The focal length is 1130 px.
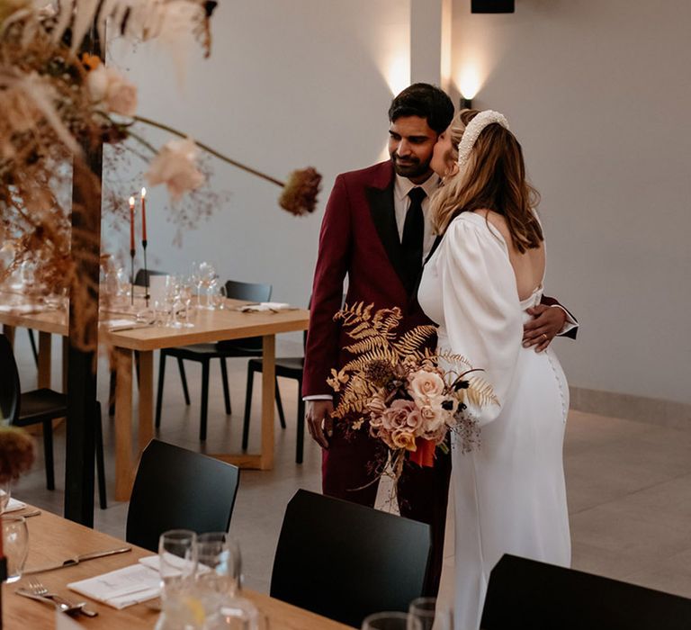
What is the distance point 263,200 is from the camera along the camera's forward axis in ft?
36.4

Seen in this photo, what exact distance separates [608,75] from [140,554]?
636cm

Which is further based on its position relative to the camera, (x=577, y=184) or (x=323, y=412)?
(x=577, y=184)

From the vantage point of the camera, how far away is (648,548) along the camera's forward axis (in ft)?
17.8

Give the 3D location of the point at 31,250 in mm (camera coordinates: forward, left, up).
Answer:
(1634, 452, 93)

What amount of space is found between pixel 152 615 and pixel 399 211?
6.43 ft

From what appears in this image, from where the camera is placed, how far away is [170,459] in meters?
3.26

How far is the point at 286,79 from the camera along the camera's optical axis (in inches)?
422

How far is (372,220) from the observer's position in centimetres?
393

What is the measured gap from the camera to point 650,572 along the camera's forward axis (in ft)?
16.6

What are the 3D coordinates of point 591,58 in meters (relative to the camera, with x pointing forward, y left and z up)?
(8.27, -1.80, 1.87)

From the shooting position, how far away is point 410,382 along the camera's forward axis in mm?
3180

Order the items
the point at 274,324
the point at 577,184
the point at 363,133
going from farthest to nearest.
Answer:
1. the point at 363,133
2. the point at 577,184
3. the point at 274,324

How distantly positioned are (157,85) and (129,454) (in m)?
6.93

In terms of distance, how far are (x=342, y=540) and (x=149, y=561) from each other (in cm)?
46

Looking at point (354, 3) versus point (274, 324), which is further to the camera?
point (354, 3)

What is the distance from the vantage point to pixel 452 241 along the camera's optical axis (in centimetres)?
346

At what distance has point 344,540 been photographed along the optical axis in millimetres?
2713

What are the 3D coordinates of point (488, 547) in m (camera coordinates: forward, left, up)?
(3.60, -0.45, -0.74)

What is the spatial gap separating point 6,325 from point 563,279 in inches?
164

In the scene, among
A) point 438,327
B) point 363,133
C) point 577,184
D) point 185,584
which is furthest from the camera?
point 363,133

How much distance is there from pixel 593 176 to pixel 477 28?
1.65m

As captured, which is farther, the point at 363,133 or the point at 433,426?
the point at 363,133
